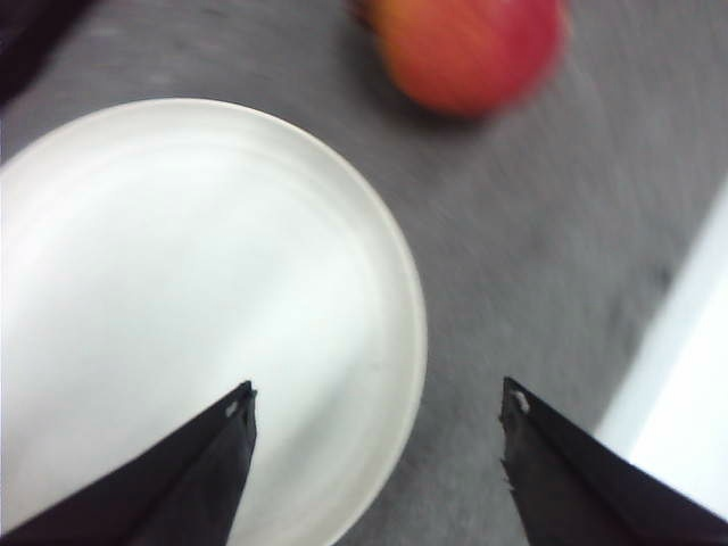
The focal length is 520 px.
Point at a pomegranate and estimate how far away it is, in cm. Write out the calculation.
Pixel: (469, 51)
Endpoints: (382, 60), (556, 60)
Size in pixels = 556 - 382 = 174 px
Physical size ≈ 7.3 cm
Distance from the camera = focal length × physical size / size in pixels = 520 × 7.3 / 174 = 21.8 cm
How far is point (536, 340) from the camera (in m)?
0.233
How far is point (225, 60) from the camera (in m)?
0.265
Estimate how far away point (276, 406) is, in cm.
22.4
